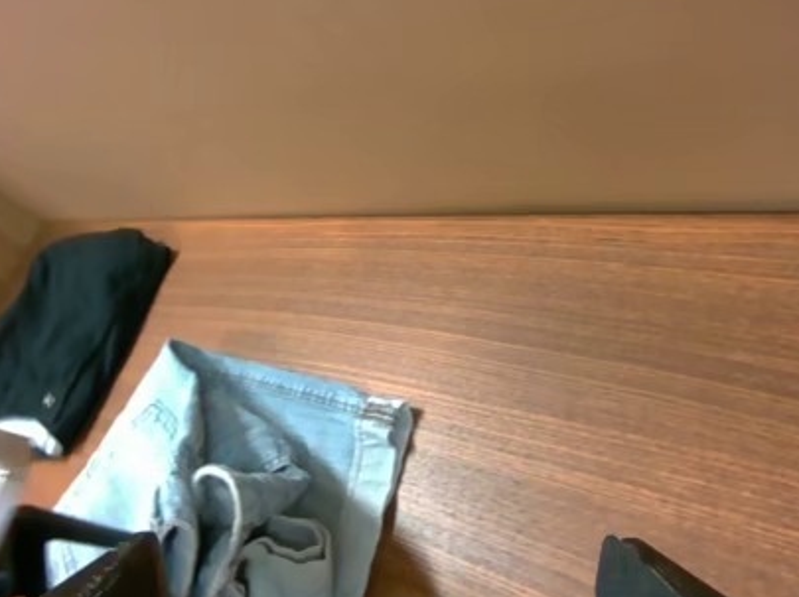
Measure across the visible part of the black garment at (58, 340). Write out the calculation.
Physical span: about 22.5 cm
Endpoints: (13, 415), (127, 228)
Span in pixels = sqrt((127 - 13)^2 + (415 - 228)^2) = 219 px
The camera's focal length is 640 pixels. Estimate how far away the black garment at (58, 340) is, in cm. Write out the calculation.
Distance = focal length * physical span / span in pixels = 640 * 22.5 / 219 = 65.8 cm
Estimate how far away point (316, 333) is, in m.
0.51
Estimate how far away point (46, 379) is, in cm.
64.0
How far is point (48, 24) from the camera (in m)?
0.45
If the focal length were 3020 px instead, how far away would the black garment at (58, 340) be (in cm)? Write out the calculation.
Distance = focal length * physical span / span in pixels = 3020 * 22.5 / 219 = 310.3 cm
